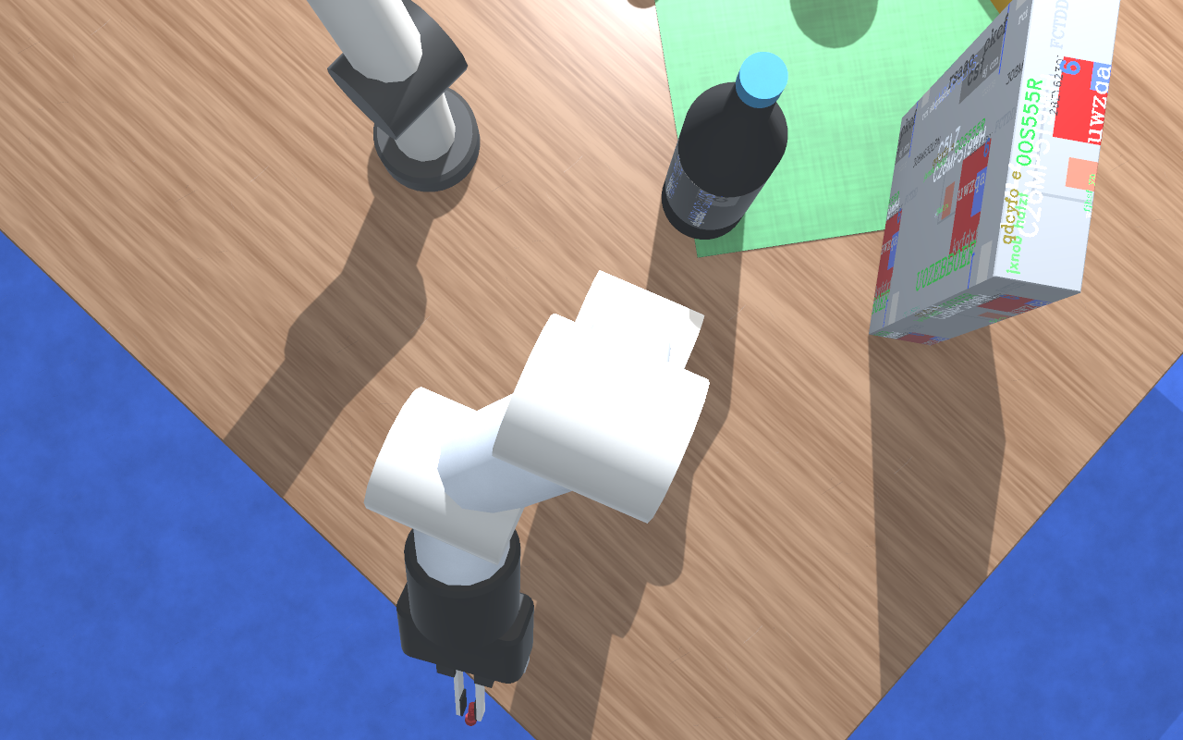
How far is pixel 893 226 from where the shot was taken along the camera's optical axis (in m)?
0.94

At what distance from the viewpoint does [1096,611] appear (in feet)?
5.82

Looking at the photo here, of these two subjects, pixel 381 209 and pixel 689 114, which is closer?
pixel 689 114

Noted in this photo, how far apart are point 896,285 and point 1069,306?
18.9 cm

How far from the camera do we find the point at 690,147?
778 millimetres

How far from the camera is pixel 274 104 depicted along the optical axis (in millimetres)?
973

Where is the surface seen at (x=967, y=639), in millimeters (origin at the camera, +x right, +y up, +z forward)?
(608, -436, 1764)

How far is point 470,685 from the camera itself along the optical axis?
5.715 feet

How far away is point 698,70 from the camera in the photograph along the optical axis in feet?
3.22

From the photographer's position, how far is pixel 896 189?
3.127ft

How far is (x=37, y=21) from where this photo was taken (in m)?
0.98

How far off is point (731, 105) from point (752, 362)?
11.93 inches

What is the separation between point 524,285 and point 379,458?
384 mm

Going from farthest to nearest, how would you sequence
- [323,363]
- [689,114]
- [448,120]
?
[323,363] → [448,120] → [689,114]

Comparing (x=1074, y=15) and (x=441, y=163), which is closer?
(x=1074, y=15)

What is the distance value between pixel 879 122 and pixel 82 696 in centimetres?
149.7

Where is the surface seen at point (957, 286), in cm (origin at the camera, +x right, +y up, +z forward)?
(25.0, 5.7, 74.5)
